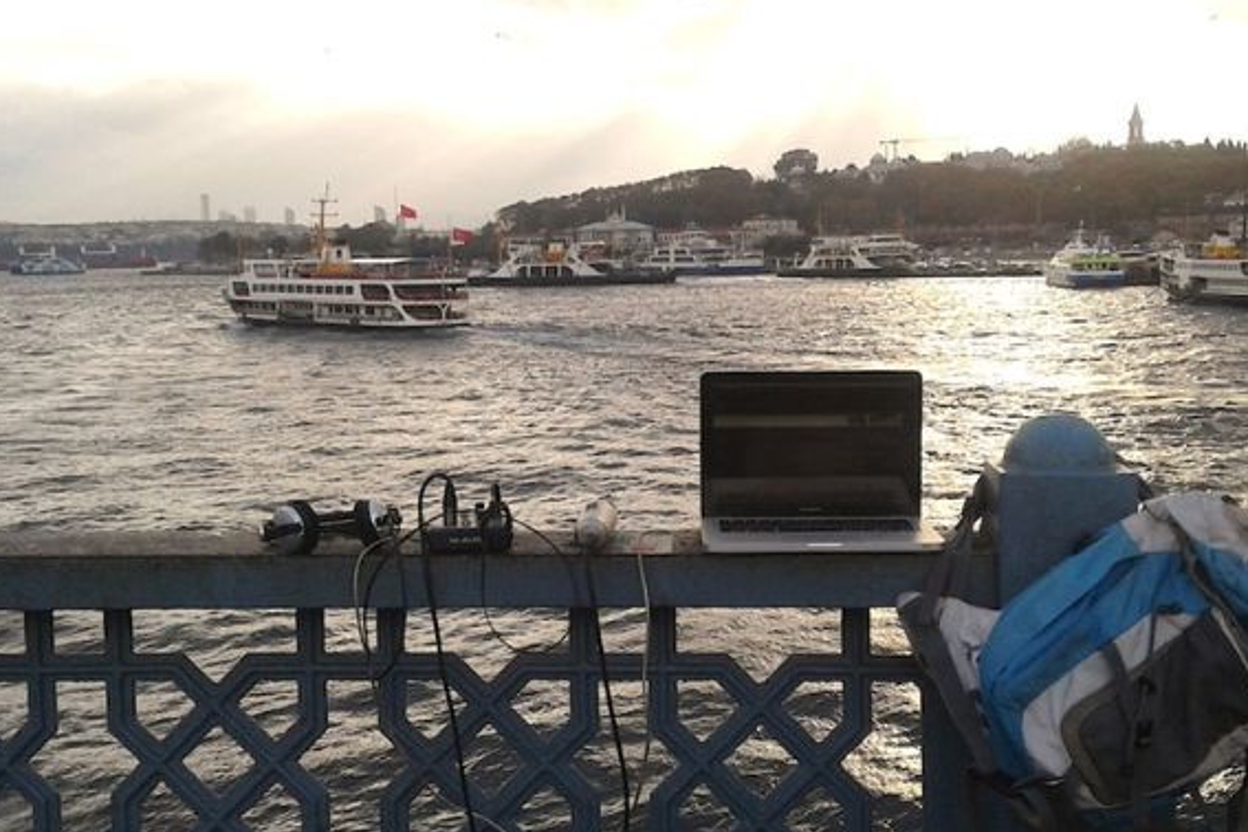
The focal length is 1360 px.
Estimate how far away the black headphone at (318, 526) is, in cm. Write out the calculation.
Edge pixels: (260, 526), (401, 526)
True span across the line of sight ≈ 29.1 cm
Apparent span = 401 − 260 = 141 px
Distance from the camera = focal length × true span / apparent span = 1360 × 29.1 / 141 = 280.7 cm
